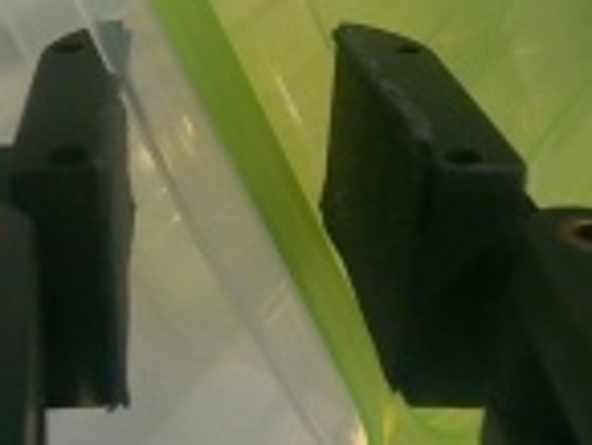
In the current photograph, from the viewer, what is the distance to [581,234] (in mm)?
81

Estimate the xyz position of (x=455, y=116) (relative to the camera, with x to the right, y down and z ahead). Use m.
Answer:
(0.016, -0.011, 0.091)

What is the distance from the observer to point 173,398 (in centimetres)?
14.7

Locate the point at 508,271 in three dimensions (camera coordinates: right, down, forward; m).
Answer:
(0.019, 0.004, 0.084)

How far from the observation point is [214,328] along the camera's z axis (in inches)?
6.12

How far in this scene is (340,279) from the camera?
106 mm

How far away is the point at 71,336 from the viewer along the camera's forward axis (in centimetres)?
8.2

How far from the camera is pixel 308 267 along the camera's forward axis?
104 mm

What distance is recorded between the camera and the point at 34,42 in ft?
0.475

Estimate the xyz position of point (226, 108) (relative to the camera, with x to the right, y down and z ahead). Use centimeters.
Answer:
(-0.8, -1.3, 9.9)

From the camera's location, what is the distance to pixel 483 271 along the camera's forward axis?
85 mm

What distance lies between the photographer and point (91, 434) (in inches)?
5.37
